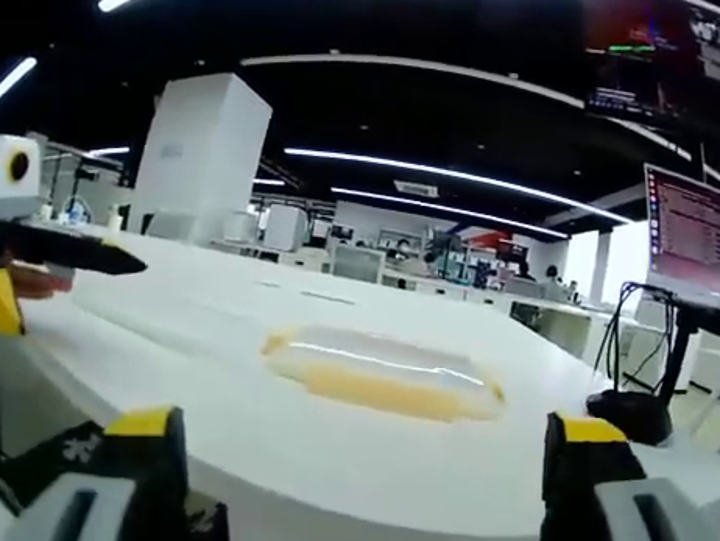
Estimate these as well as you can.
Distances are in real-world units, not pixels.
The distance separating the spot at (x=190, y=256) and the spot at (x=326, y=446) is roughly 3.1 feet.
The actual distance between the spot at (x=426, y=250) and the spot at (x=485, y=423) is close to 14.7 feet.
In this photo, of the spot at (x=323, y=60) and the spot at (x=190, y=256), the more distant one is the spot at (x=323, y=60).
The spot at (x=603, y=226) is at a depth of 13.2 feet.
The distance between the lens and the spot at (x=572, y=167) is 11.2 feet.
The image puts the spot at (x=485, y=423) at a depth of 0.7 feet.
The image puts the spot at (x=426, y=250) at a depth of 15.1 feet.
